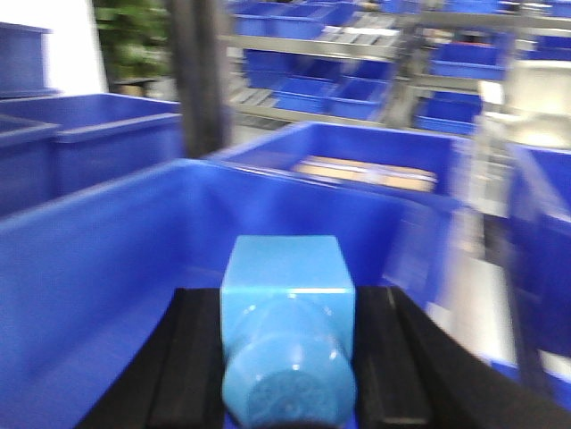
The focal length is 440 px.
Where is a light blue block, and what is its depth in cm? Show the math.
Location: (287, 305)
Endpoints: (221, 332), (353, 332)
Size in pixels = 353 − 221 = 132 px
Real size ≈ 3.0 cm
Distance from the camera = focal length × real size ÷ size in pixels = 440 × 3.0 ÷ 132 = 10.0 cm
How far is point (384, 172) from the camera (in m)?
0.889
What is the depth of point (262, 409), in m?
0.089
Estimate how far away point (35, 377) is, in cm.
39.0
